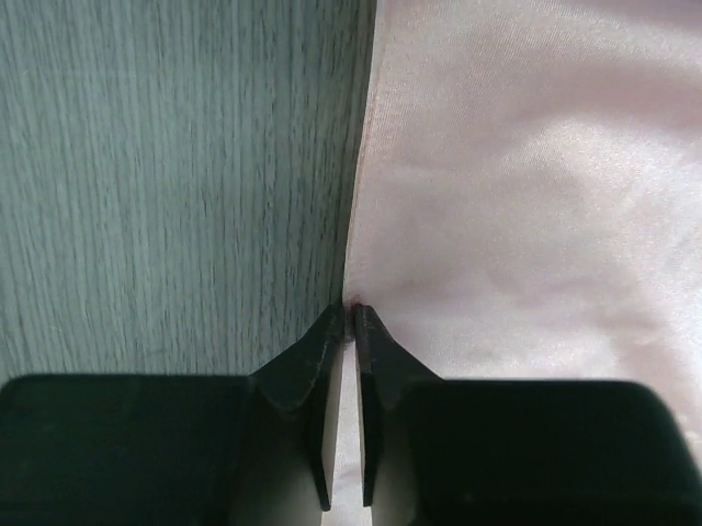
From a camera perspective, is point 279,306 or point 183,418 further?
point 279,306

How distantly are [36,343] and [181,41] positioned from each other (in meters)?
0.105

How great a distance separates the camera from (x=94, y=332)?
0.139 meters

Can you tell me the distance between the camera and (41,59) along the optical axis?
108 millimetres

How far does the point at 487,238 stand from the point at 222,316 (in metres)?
0.094

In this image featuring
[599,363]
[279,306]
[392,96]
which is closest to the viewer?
[392,96]

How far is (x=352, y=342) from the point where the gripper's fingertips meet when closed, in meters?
0.013

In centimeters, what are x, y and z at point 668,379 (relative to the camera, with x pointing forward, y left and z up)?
(18.8, -14.0, -5.2)

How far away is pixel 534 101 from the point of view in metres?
0.130

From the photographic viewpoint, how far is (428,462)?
3.4 centimetres

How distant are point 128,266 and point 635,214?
173 mm

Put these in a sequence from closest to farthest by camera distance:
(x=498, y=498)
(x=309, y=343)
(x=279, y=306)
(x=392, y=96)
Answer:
(x=498, y=498), (x=309, y=343), (x=392, y=96), (x=279, y=306)

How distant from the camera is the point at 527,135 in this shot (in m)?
0.134

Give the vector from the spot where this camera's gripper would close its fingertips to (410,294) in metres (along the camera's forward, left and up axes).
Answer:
(0.003, -0.023, 0.007)

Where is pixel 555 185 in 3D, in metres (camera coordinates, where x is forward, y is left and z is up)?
(0.143, -0.068, 0.026)

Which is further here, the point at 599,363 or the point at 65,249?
the point at 599,363

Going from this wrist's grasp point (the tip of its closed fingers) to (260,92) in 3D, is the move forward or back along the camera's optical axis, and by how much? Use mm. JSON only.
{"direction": "back", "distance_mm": 30}

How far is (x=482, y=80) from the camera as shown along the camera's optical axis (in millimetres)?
125

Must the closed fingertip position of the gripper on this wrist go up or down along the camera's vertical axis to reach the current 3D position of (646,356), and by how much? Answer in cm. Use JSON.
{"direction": "down", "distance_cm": 2.2}

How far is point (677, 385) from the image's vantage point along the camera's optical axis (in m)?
0.190

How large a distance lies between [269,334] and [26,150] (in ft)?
0.290

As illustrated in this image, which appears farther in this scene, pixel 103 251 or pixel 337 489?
pixel 337 489

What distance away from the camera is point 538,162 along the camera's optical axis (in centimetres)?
13.9

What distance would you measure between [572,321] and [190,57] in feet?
0.528

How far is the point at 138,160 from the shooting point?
4.77 inches

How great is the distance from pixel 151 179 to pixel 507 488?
123 mm

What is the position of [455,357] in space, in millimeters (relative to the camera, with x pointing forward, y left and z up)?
(168, -40, -37)
